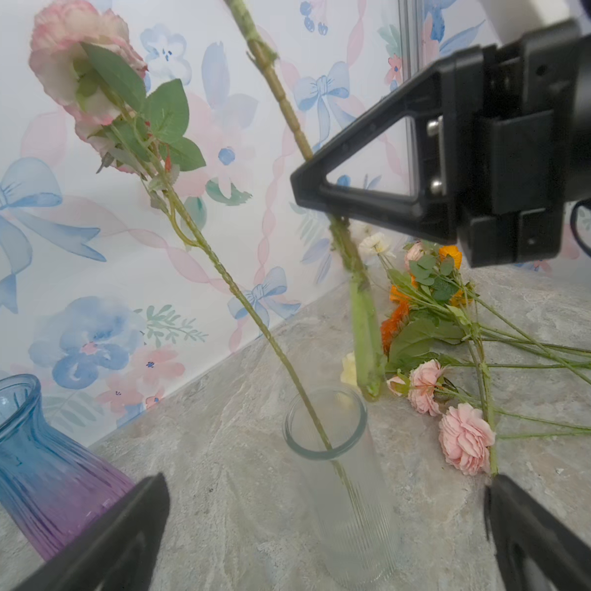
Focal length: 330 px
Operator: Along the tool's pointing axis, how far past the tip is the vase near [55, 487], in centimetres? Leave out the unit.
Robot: 17.9
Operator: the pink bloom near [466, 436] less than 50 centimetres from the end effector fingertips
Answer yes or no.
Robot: yes
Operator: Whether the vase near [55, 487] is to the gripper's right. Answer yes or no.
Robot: no
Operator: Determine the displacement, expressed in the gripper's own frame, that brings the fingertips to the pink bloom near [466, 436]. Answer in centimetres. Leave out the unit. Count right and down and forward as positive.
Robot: (16.6, 21.2, 21.4)
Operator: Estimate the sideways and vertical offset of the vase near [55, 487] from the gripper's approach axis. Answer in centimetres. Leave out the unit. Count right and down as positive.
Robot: (-28.8, 23.9)
